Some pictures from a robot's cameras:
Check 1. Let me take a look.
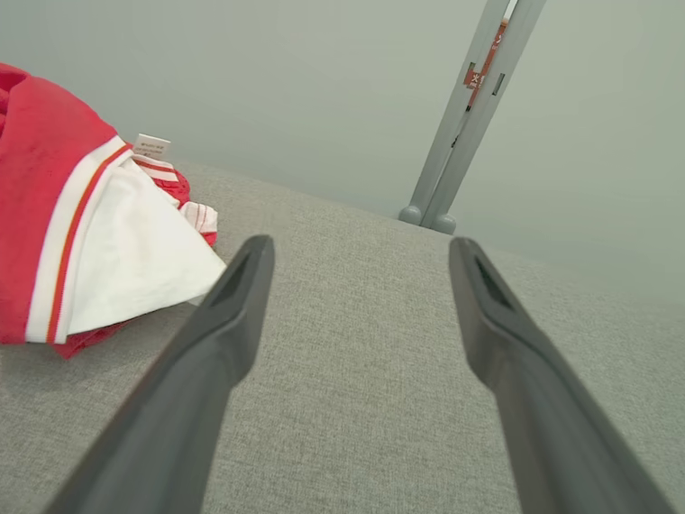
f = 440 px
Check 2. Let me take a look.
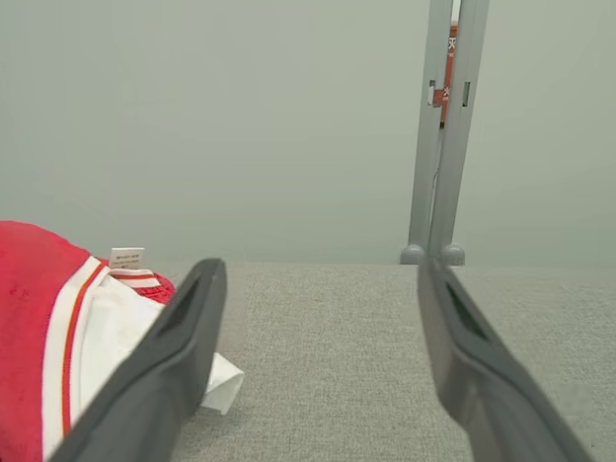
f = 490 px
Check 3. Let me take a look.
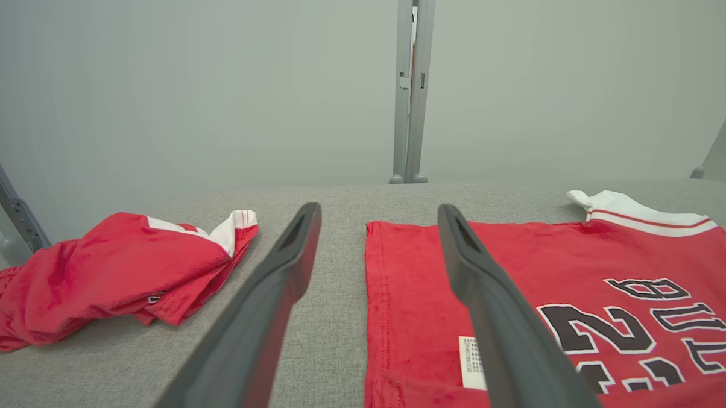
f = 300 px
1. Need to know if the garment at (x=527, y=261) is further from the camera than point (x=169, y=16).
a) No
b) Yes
a
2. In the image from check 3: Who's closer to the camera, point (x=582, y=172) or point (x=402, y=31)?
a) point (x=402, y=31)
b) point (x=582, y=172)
a
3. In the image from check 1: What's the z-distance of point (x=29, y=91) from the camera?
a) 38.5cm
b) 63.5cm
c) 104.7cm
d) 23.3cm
d
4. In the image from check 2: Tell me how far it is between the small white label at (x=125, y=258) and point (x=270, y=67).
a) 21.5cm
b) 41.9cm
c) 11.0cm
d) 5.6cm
b
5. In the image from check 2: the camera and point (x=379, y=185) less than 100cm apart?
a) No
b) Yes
b
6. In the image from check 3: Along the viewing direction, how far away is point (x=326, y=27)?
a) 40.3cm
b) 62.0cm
b
